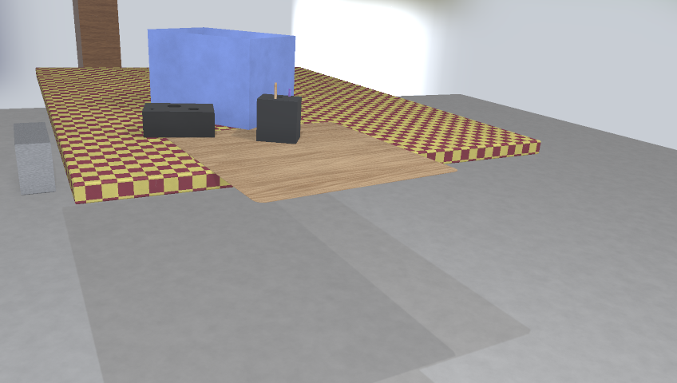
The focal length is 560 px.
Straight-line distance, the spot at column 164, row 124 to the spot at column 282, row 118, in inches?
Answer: 8.2 in
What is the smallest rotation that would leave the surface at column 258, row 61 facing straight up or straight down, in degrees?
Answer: 90°
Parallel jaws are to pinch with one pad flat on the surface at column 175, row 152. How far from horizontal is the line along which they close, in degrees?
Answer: 90°
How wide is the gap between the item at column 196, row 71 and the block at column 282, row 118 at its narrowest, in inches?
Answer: 1.7 in
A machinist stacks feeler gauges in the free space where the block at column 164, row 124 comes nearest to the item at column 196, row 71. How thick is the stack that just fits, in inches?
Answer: 1.2 in
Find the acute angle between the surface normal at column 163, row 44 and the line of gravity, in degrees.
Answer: 90°
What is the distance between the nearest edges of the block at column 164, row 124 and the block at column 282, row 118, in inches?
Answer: 3.0 in
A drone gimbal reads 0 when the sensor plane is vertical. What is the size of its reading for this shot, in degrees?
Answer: 19°
